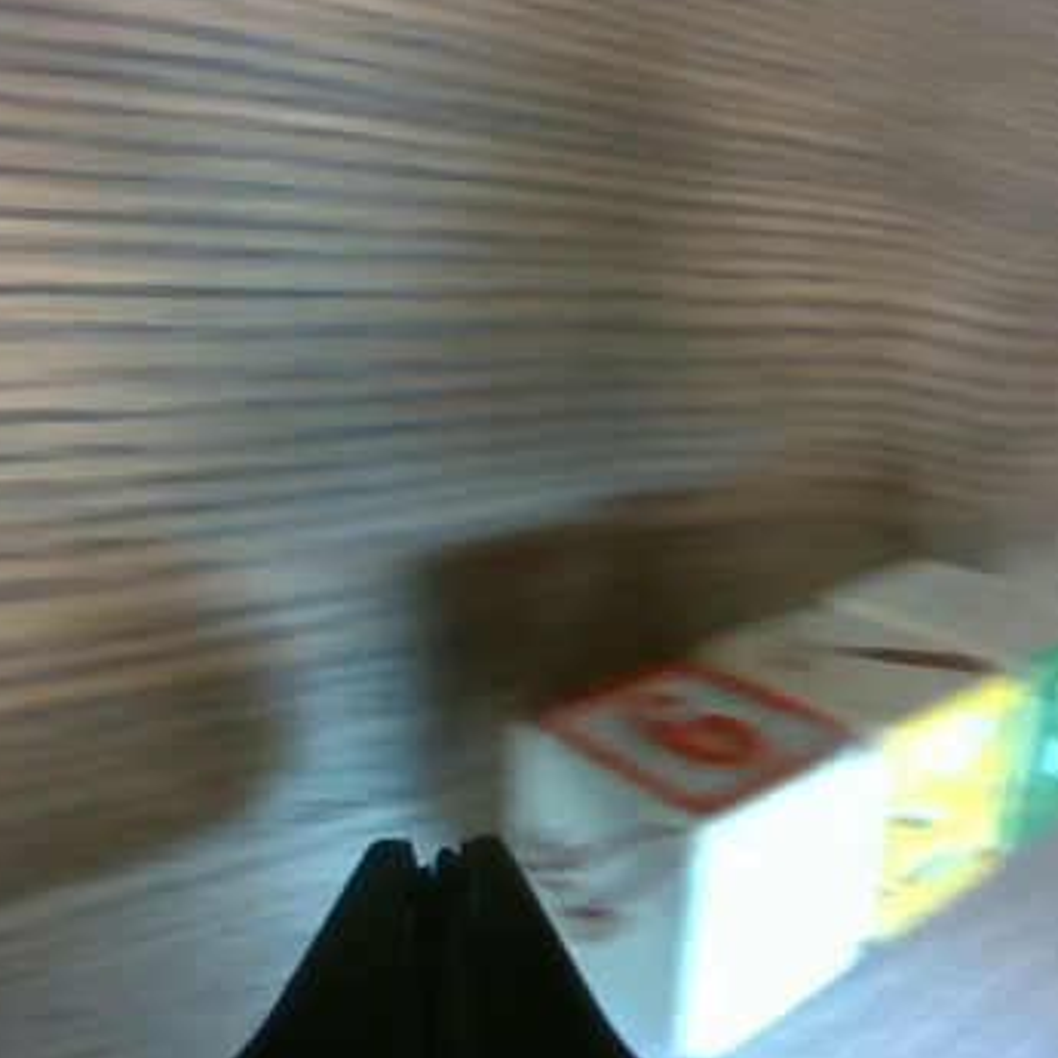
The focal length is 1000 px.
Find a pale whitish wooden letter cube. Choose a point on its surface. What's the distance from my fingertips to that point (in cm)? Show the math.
Where the fingertips would meet: pixel (435, 893), depth ≈ 9.5 cm
Pale whitish wooden letter cube: pixel (697, 795), depth ≈ 10.1 cm
Forward = object depth - fingertip depth = 10.1 - 9.5 = 0.6 cm
Right of the fingertips ≈ 2.7 cm
Down from the fingertips ≈ -0.8 cm
Total distance = √(forward² + right² + down²) = √(0.6² + 2.7² + (-0.8)²) = 2.9 cm
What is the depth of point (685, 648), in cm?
13.5
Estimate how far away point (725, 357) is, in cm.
12.6
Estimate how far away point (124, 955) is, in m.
0.098
